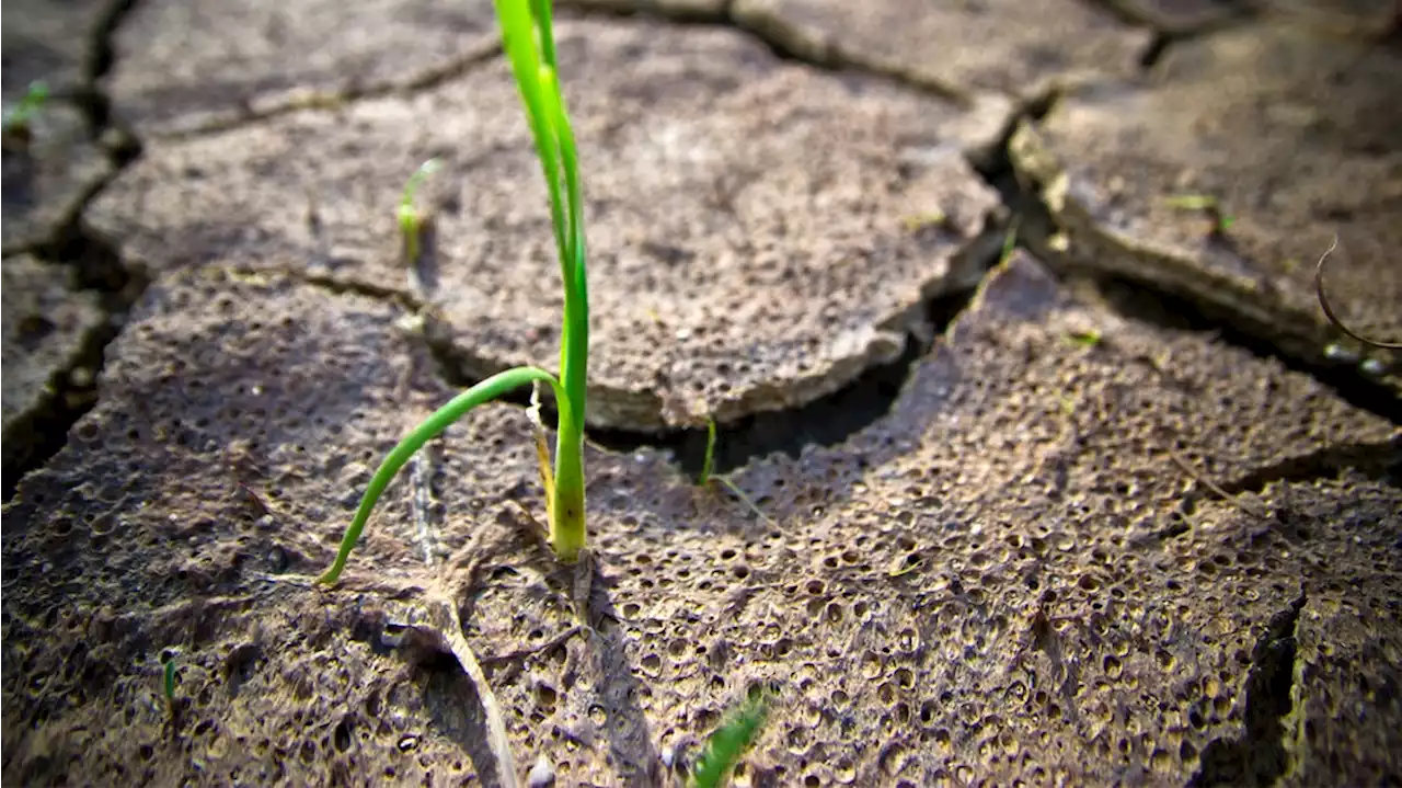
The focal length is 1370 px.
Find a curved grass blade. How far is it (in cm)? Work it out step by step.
Position in the image: (426, 435)
Edges: (317, 578), (536, 367)
Apparent size = √((536 - 317)² + (578 - 367)²) = 304 px
True size ≈ 3.8 cm
Distance = focal length · true size / apparent size = 1370 · 3.8 / 304 = 17.1 cm
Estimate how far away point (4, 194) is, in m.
0.24
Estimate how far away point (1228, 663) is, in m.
0.18
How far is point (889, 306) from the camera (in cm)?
22.5
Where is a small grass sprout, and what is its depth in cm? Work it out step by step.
Position in the image: (412, 212)
Edges: (404, 259), (425, 161)
Apparent size = √((425 - 404)² + (259 - 161)²) = 100 px
True size ≈ 1.7 cm
Distance = focal length · true size / apparent size = 1370 · 1.7 / 100 = 23.3 cm
